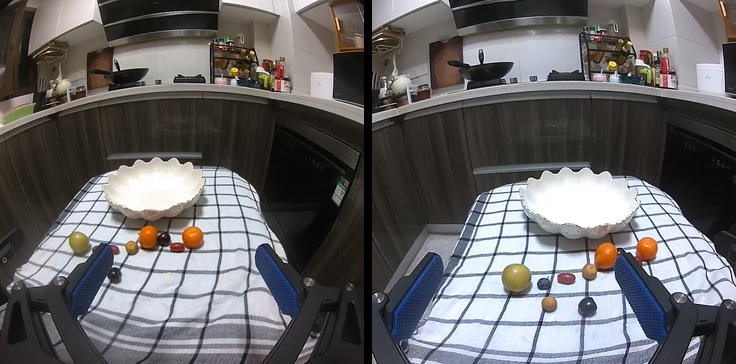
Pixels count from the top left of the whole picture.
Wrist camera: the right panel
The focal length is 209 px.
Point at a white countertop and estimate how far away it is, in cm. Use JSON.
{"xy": [531, 90], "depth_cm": 79.5}
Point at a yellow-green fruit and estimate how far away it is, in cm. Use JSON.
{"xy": [517, 278], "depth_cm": 29.4}
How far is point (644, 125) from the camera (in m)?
0.85
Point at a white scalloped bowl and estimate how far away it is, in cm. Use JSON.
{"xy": [580, 202], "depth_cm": 54.3}
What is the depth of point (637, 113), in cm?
82.7
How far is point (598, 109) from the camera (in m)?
0.84
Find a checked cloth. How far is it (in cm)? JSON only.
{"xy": [531, 337], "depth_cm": 23.4}
